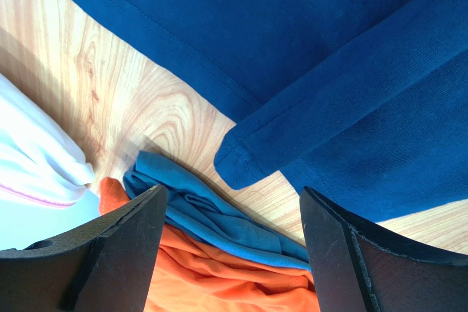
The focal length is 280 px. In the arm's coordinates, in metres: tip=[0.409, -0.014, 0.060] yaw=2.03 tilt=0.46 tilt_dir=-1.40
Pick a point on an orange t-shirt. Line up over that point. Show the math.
Orange t-shirt: pixel (214, 279)
Where the gripper would land: (265, 143)
Error right in the picture ≈ -0.016 m
Error up in the picture ≈ -0.114 m
Picture right, in the arm's axes = (cos(yaw), sin(yaw)) = (cos(2.03), sin(2.03)) = (-0.443, 0.896)
Picture up, in the arm's axes = (-sin(yaw), cos(yaw)) = (-0.896, -0.443)
Move = error right × picture right + error up × picture up = -0.016 × (-0.443, 0.896) + (-0.114) × (-0.896, -0.443) = (0.109, 0.036) m
New position = tip + move = (0.409, -0.014) + (0.109, 0.036) = (0.518, 0.022) m
Length of the move = √(0.109² + 0.036²) = 0.115 m
Lined up before moving (within 0.02 m)? 0.115 ≥ 0.02, so no
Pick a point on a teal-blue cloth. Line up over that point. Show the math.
Teal-blue cloth: pixel (214, 208)
Where the gripper would land: (265, 143)
Error right in the picture ≈ -0.035 m
Error up in the picture ≈ -0.075 m
Picture right, in the arm's axes = (cos(yaw), sin(yaw)) = (cos(2.03), sin(2.03)) = (-0.443, 0.896)
Picture up, in the arm's axes = (-sin(yaw), cos(yaw)) = (-0.896, -0.443)
Move = error right × picture right + error up × picture up = -0.035 × (-0.443, 0.896) + (-0.075) × (-0.896, -0.443) = (0.083, 0.002) m
New position = tip + move = (0.409, -0.014) + (0.083, 0.002) = (0.492, -0.012) m
Length of the move = √(0.083² + 0.002²) = 0.083 m
Lined up before moving (within 0.02 m)? 0.083 ≥ 0.02, so no
